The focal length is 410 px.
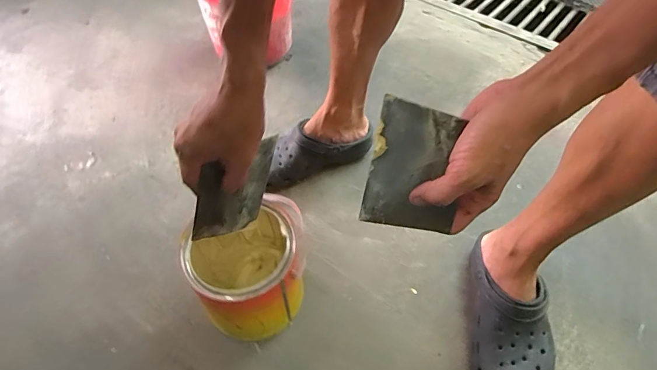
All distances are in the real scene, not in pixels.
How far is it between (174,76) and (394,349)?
31.70 inches

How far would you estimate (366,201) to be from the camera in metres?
0.396

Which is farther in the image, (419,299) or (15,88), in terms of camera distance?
(15,88)

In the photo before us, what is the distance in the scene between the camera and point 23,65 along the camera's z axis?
104.0 centimetres

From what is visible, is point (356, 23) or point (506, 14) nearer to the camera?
point (356, 23)

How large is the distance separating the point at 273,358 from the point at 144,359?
0.628 ft

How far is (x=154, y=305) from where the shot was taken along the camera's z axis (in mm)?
661

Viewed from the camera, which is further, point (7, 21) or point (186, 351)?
point (7, 21)

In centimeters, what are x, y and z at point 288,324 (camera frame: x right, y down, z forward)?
(-6.2, 21.6, 63.6)

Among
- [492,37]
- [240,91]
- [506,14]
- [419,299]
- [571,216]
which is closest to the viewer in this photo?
[240,91]

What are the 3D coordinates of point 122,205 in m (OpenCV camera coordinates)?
(-0.393, 0.040, 0.784)

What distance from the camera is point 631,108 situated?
41.4 cm

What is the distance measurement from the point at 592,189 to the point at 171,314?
2.022 feet

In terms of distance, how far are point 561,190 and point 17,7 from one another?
150.0cm

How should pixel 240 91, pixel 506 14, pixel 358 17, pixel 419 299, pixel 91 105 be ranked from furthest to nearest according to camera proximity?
pixel 506 14 → pixel 91 105 → pixel 419 299 → pixel 358 17 → pixel 240 91

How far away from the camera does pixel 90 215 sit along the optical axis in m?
0.771

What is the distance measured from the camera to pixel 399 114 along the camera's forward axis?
36.8cm

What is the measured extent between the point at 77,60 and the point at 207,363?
86.7cm

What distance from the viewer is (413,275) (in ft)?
2.289

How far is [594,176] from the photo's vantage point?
464mm

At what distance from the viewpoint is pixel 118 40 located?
110.6 centimetres

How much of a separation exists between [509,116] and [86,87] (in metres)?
1.008

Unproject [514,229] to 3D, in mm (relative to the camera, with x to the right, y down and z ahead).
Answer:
(277, 65, 608)
